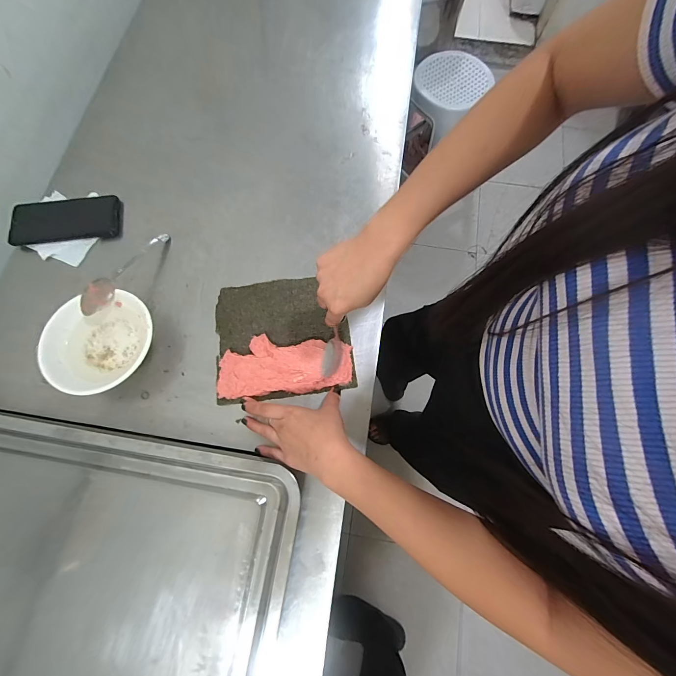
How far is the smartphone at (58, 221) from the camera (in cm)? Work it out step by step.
Edges: (9, 225), (123, 216)
Actual span parallel to the image plane ≈ 18.6 cm
Apparent span = √((123 - 9)² + (225 - 216)²) = 114 px
Focal length ≈ 320 px
Distance = focal length · actual span / apparent span = 320 · 18.6 / 114 = 52.2 cm
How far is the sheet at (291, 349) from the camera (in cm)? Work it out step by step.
Edges: (219, 340), (350, 340)
Actual span parallel to the image plane ≈ 19.2 cm
Apparent span = 350 - 219 = 131 px
Distance = focal length · actual span / apparent span = 320 · 19.2 / 131 = 46.9 cm
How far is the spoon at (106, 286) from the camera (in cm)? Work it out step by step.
Edges: (83, 314), (165, 233)
Actual span parallel to the image plane ≈ 17.3 cm
Apparent span = √((165 - 83)² + (314 - 233)²) = 115 px
Distance = focal length · actual span / apparent span = 320 · 17.3 / 115 = 48.1 cm
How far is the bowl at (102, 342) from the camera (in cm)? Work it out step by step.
Edges: (38, 342), (151, 342)
Actual span parallel to the image plane ≈ 15.7 cm
Apparent span = 151 - 38 = 113 px
Distance = focal length · actual span / apparent span = 320 · 15.7 / 113 = 44.5 cm
